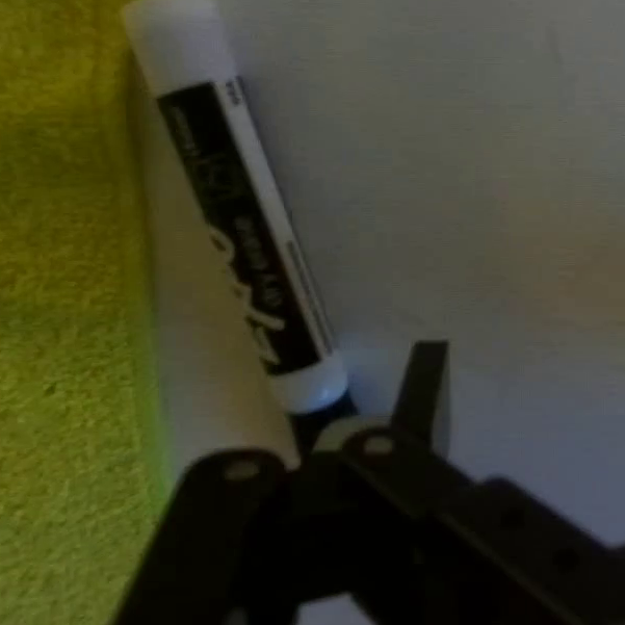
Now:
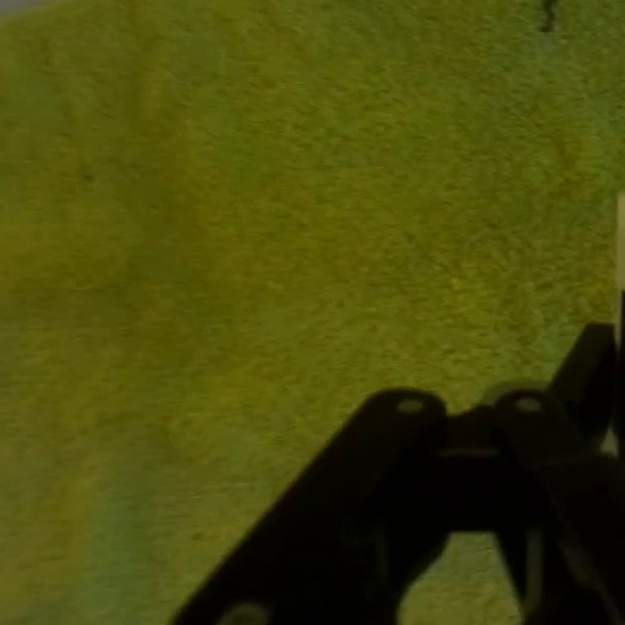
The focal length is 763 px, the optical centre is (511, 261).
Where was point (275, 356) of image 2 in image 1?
out of view
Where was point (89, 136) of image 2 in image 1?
out of view
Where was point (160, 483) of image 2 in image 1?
out of view
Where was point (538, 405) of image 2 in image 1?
on the gripper
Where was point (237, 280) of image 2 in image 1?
out of view
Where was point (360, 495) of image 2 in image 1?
on the gripper
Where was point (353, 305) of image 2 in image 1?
out of view
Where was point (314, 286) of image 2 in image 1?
out of view
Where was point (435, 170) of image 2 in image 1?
out of view
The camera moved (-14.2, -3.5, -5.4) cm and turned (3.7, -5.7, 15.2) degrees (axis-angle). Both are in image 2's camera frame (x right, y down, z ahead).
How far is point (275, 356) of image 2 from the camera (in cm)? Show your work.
Same point in image 1: out of view, so can't triangulate
Depth by eye ≈ 24.7 cm
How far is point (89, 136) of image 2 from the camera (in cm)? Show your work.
Same point in image 1: out of view, so can't triangulate
Depth by eye ≈ 23.7 cm
